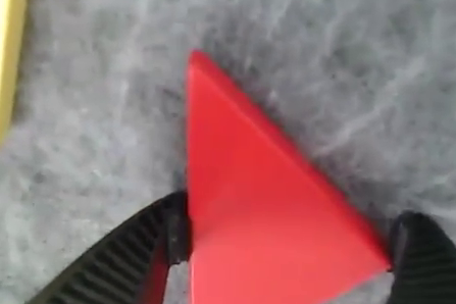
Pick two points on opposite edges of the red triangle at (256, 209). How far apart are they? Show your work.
Real span: about 3.9 cm
Endpoints: (189, 210), (353, 208)
Span in the image = sqrt((353 - 189)^2 + (210 - 208)^2) = 164 px
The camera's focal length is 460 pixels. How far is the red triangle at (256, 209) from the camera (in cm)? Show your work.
Distance = focal length * real span / span in the image = 460 * 3.9 / 164 = 10.9 cm
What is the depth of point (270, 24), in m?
0.091
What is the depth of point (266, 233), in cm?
10.9
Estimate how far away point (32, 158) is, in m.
0.110
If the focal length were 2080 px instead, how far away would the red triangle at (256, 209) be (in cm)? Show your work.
Distance = focal length * real span / span in the image = 2080 * 3.9 / 164 = 49.5 cm
